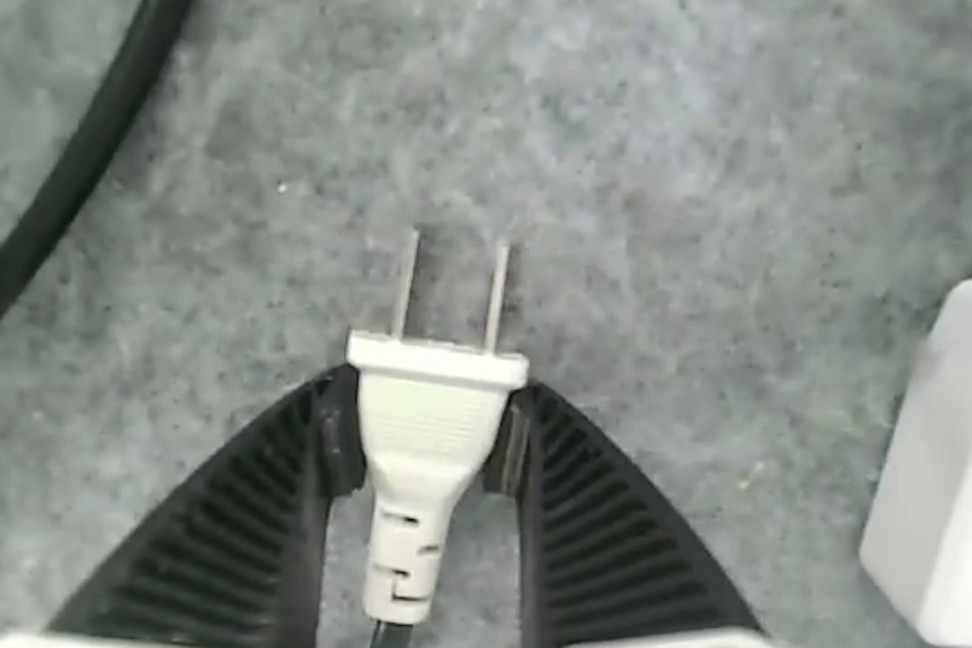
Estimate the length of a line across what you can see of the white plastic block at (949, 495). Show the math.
Actual size ≈ 4.8 cm
Opposite edges: (949, 293), (949, 647)
Size in pixels = 647 − 293 = 354 px
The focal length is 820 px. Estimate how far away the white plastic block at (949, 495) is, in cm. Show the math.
Depth = focal length × actual size / size in pixels = 820 × 4.8 / 354 = 11.1 cm
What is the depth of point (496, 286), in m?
0.111
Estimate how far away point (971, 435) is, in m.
0.108
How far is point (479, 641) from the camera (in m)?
0.129
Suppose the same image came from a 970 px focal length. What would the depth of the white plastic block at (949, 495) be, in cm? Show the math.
Depth = focal length × actual size / size in pixels = 970 × 4.8 / 354 = 13.2 cm
